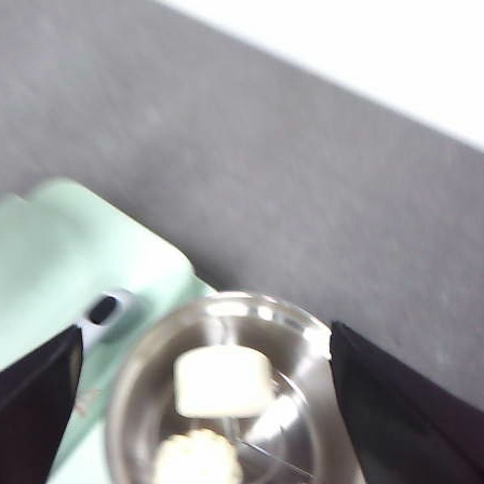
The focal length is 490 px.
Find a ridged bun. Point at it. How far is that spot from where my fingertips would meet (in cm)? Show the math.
Where the fingertips would meet: pixel (209, 340), depth ≈ 12.3 cm
Ridged bun: pixel (198, 460), depth ≈ 27.7 cm
Ahead = object depth − fingertip depth = 27.7 − 12.3 = 15.4 cm
Right of the fingertips ≈ -0.5 cm
Down from the fingertips ≈ 10.5 cm
Straight-line distance = √(ahead² + right² + down²) = √(15.4² + (-0.5)² + 10.5²) = 18.6 cm
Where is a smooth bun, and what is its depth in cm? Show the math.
Position in the image: (222, 380)
Opposite edges: (174, 382), (274, 382)
Apparent size = 274 − 174 = 100 px
Real size ≈ 6.5 cm
Depth = focal length × real size / apparent size = 490 × 6.5 / 100 = 31.9 cm
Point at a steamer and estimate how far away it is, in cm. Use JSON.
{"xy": [304, 332], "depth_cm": 29.7}
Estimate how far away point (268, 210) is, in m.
0.530
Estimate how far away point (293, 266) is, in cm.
49.1
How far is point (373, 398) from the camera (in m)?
0.094
